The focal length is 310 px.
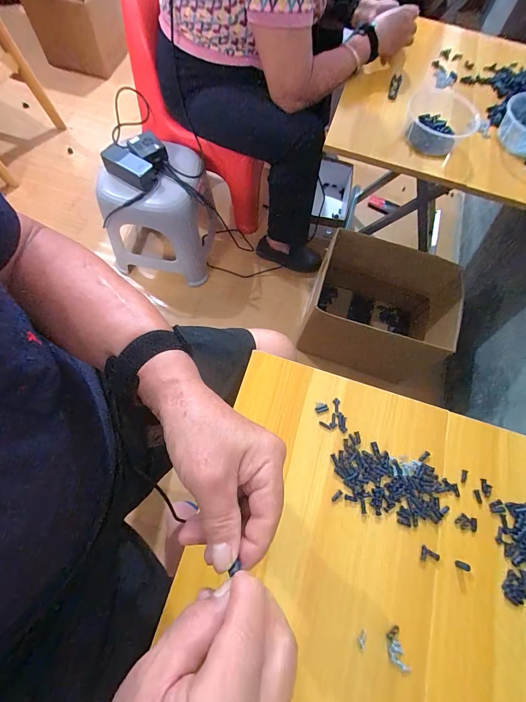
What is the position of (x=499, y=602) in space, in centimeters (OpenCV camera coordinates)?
(27.9, 29.7, 37.2)

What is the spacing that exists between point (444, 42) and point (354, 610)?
3.905ft

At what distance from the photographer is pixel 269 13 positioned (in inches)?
25.07

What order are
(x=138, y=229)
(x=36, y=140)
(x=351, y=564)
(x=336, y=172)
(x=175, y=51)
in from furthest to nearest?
(x=36, y=140) > (x=336, y=172) > (x=138, y=229) > (x=175, y=51) > (x=351, y=564)

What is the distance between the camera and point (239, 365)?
460 mm

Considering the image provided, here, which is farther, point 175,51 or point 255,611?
point 175,51

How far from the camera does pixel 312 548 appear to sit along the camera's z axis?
37.7 cm

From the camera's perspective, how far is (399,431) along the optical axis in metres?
0.440

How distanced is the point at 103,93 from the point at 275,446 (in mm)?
1743

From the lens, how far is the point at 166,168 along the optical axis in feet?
2.875

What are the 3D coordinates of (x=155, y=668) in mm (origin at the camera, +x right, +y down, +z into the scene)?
(-52, 152, 151)

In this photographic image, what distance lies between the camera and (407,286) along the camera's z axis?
38.58 inches

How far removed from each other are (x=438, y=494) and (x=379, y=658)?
191mm

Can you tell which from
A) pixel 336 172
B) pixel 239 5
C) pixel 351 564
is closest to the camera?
pixel 351 564

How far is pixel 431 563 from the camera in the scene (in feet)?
1.251

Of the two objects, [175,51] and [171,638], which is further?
[175,51]

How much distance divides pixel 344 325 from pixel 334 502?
1.556 ft

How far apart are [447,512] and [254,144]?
100.0 centimetres

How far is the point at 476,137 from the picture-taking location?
696 millimetres

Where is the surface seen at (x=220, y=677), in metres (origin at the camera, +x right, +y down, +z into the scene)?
(-0.018, 0.141, 0.136)

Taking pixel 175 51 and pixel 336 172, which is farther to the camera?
pixel 336 172

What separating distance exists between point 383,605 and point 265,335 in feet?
1.247

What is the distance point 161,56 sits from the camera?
850 mm
